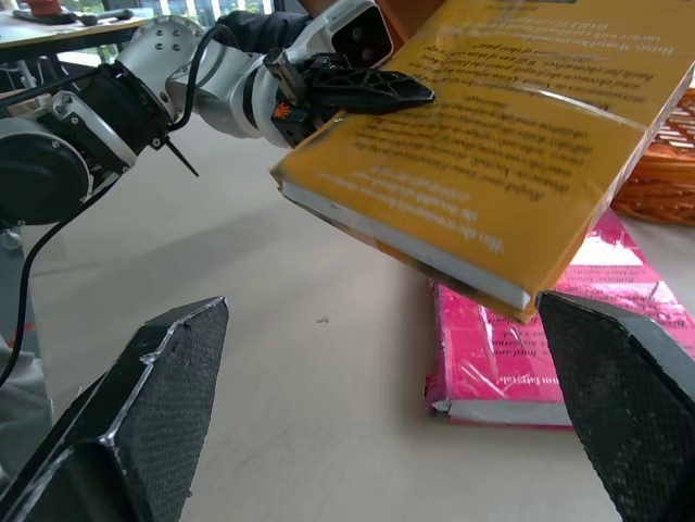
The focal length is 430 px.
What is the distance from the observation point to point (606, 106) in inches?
6.68

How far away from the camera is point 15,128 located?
25.7cm

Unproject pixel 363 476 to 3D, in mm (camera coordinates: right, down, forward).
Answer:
(11, 111, 219)

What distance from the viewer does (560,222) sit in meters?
0.15

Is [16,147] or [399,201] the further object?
[16,147]

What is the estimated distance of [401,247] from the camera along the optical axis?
174 mm

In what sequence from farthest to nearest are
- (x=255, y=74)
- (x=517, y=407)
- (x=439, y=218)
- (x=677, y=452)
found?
(x=255, y=74) > (x=517, y=407) > (x=439, y=218) > (x=677, y=452)

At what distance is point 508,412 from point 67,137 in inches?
12.52

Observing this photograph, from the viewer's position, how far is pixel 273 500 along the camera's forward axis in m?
0.21

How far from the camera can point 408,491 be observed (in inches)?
8.29

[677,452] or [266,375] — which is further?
[266,375]

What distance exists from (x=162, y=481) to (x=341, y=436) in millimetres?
184

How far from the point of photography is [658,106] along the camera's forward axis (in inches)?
6.42

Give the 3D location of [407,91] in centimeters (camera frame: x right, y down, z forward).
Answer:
(3.2, -8.2, 20.7)

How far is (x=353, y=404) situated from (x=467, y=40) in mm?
212

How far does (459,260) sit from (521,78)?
10.1cm

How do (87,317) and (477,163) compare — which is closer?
(477,163)

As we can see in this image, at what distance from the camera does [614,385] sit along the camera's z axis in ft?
0.24

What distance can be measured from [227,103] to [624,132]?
0.25 m

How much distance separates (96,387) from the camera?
0.06 metres

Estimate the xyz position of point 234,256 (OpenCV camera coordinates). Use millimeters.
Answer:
(-97, -4, 385)

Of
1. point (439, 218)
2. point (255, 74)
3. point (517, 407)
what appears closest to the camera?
point (439, 218)
